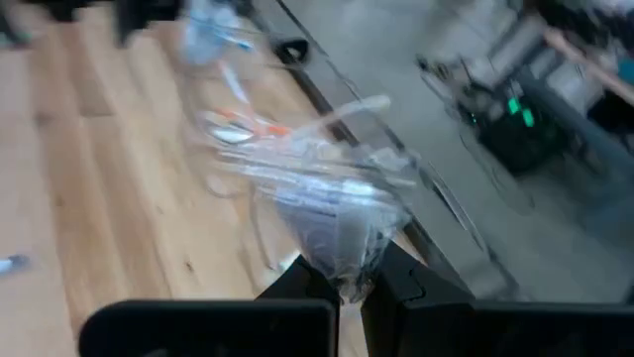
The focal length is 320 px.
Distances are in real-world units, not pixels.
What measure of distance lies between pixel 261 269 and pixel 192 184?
13.6 cm

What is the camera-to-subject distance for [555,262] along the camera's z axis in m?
2.148

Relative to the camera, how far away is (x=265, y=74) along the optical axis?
610 millimetres

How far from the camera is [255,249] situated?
375 mm

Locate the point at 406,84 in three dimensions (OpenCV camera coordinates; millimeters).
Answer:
(844, -895, 3029)

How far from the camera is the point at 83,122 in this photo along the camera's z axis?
0.393m

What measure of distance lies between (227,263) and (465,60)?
13.441 feet

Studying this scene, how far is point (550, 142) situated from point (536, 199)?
0.470 metres

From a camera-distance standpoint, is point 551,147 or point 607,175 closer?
point 551,147

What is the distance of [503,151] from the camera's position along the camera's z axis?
105.31 inches

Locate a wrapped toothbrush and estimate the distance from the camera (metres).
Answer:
(327,202), 0.081 metres

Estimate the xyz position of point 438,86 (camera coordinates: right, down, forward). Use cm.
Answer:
(122.4, -93.9, 324.1)

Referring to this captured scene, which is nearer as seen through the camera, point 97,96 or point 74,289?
point 74,289

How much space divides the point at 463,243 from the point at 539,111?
1.330 m

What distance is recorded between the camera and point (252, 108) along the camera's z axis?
0.533 meters

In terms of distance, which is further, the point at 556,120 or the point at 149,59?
the point at 556,120

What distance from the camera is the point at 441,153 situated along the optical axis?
248.0cm

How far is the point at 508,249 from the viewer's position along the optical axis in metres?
2.048
